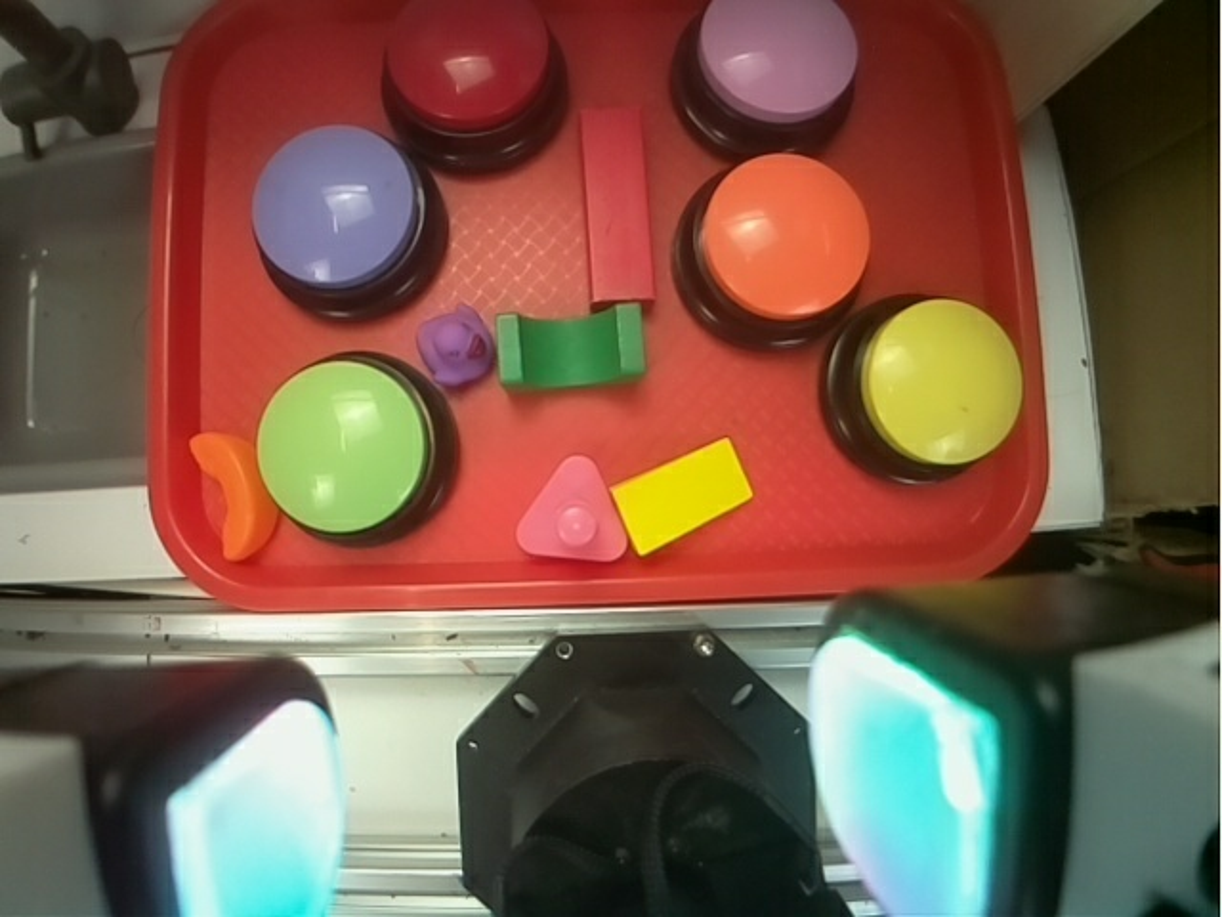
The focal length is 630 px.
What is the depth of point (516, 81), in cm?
26.7
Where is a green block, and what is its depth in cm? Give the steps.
Position in the image: (568, 352)
Opposite edges: (496, 355), (644, 341)
Apparent size = sqrt((644 - 496)^2 + (355 - 341)^2) = 149 px
Real size: about 6.2 cm
Distance from the camera = focal length * real size / apparent size = 630 * 6.2 / 149 = 26.2 cm
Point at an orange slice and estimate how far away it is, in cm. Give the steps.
Position in the image: (230, 495)
Opposite edges: (219, 433), (257, 553)
Apparent size = sqrt((257 - 219)^2 + (553 - 433)^2) = 126 px
Real size: about 5.6 cm
Distance from the camera = focal length * real size / apparent size = 630 * 5.6 / 126 = 28.0 cm
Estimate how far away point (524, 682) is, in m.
0.27
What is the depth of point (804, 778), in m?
0.26
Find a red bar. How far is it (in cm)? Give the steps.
Position in the image: (617, 176)
Opposite edges: (584, 207), (647, 203)
Apparent size = sqrt((647 - 584)^2 + (207 - 203)^2) = 63 px
Real size: about 2.8 cm
Distance from the camera = focal length * real size / apparent size = 630 * 2.8 / 63 = 28.0 cm
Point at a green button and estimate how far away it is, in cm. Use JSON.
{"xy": [348, 446], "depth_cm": 25.5}
